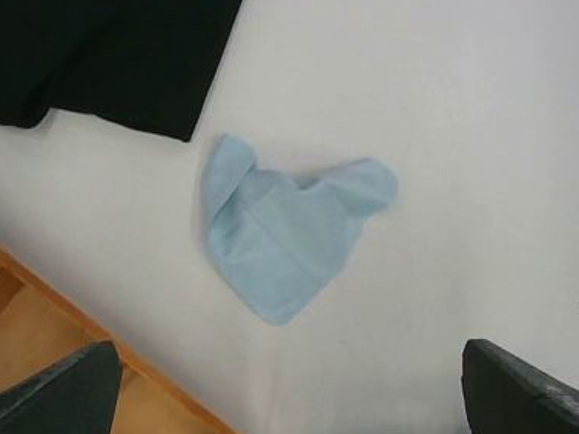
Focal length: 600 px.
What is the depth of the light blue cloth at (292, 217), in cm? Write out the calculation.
Actual span ≈ 10.4 cm
Edge pixels: (212, 156), (345, 258)
Apparent span = √((345 − 212)² + (258 − 156)²) = 168 px
Distance = focal length × actual span ÷ apparent span = 600 × 10.4 ÷ 168 = 37.1 cm
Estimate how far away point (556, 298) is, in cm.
39.5
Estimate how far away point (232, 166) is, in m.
0.367
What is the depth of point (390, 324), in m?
0.376
